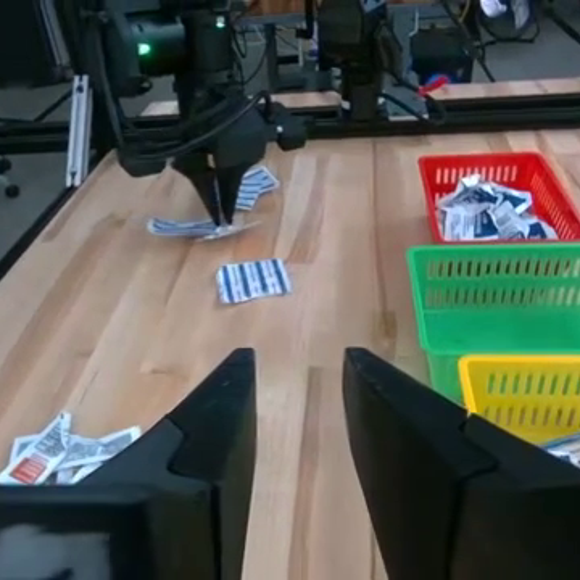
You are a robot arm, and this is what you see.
### If you covered the half of the photo that doesn't show the yellow bin at pixel (548, 397), which half would stay visible, left or right?
A) right
B) left
A

### If the image were flipped top to bottom before planning, on which side, left or right, would the white packet at pixel (29, 469) appear?
A) left
B) right
A

### Measured horizontally, which side edge of the photo is a shorter distance from the yellow bin at pixel (548, 397): right or left?
A) right
B) left
A

